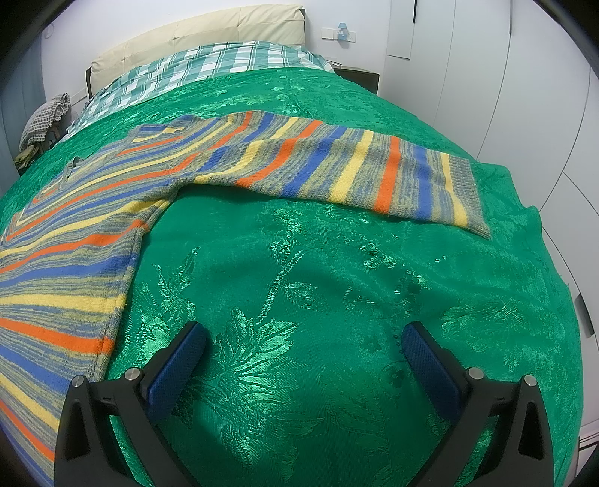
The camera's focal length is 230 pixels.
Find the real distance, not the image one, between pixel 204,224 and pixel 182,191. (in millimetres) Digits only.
47
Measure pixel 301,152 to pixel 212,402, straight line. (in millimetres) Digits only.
169
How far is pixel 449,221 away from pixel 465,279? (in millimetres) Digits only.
42
